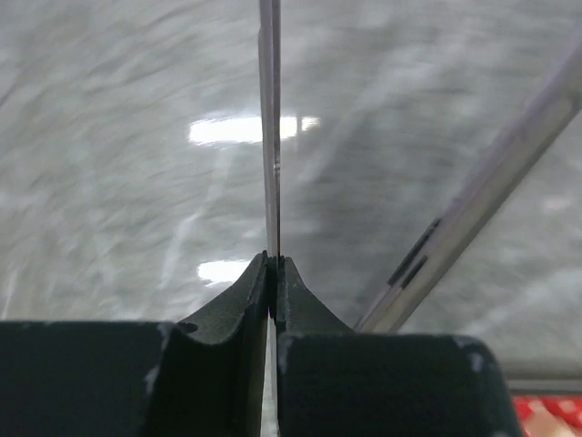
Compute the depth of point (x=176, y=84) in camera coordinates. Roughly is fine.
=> 7 inches.
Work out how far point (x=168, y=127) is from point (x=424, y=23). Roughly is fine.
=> 6 inches.
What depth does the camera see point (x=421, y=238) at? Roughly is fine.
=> 8 inches.
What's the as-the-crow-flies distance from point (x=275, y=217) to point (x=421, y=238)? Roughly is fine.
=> 3 inches.
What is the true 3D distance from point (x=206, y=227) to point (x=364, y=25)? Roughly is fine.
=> 5 inches.
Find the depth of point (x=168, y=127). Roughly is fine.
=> 8 inches.
